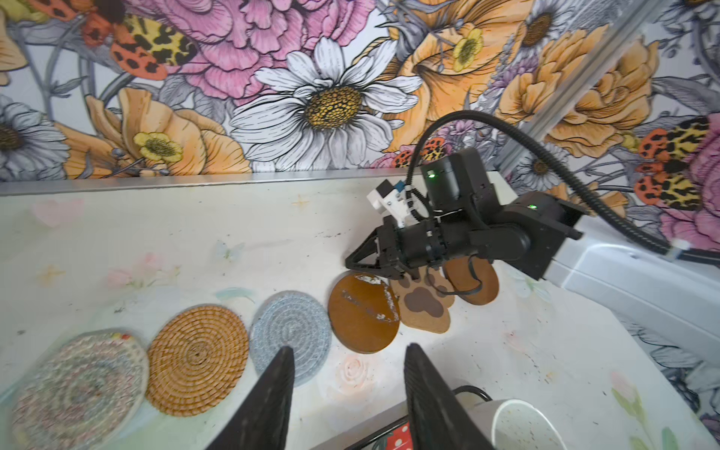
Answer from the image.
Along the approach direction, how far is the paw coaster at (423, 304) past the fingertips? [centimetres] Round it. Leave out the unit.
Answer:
24
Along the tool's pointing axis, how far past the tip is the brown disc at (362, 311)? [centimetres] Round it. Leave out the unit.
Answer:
21
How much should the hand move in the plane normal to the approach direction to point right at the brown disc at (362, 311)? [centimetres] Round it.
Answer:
right by 2; down by 19
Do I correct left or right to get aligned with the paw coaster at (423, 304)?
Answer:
right
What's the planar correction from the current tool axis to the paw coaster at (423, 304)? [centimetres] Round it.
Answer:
right by 12; down by 21
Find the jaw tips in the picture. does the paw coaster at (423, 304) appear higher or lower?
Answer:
higher
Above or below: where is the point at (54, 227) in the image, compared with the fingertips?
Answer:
above
